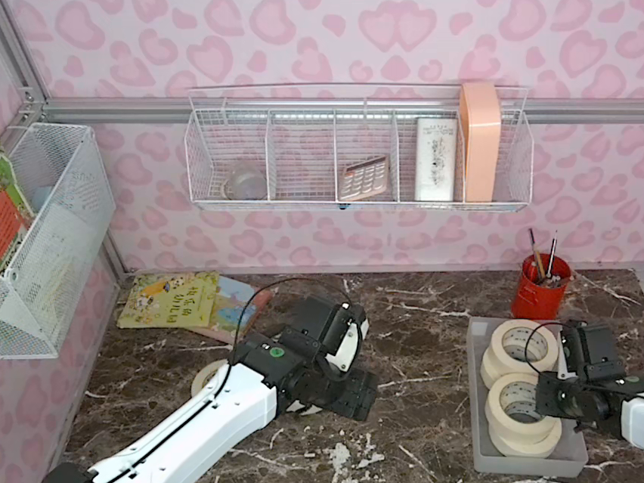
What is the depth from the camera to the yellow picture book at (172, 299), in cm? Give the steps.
Real size ≈ 20.2 cm
Edges: (125, 299), (219, 299)
Apparent size = 219 − 125 = 94 px
Focal length ≈ 570 px
Distance from the camera = focal length × real size ÷ apparent size = 570 × 20.2 ÷ 94 = 122.5 cm
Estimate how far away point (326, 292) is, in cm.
120.5
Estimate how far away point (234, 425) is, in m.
0.535
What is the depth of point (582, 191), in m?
1.130
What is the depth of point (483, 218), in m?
1.179
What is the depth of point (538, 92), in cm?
97.2
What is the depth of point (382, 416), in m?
1.004
